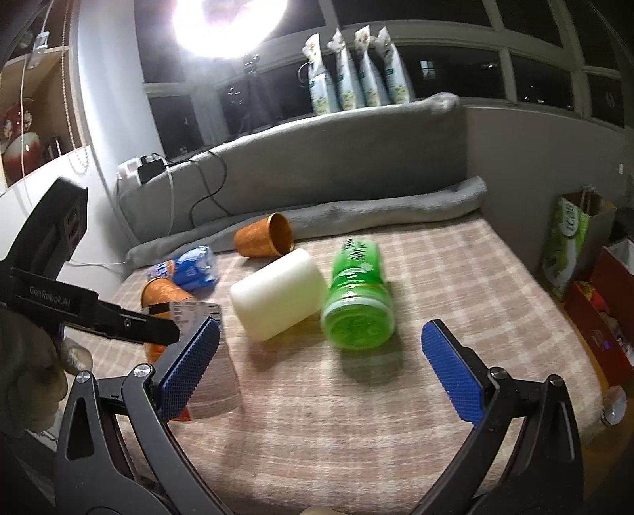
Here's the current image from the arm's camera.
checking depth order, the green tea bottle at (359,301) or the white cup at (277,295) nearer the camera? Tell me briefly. Going with the green tea bottle.
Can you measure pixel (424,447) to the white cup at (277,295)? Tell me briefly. Roughly 7in.
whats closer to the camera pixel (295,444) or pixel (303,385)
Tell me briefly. Going with pixel (295,444).
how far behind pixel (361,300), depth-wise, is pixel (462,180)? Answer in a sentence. I'd say 8in.
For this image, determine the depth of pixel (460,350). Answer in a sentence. That's 3in.
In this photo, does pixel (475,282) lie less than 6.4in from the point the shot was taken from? no
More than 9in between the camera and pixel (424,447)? no
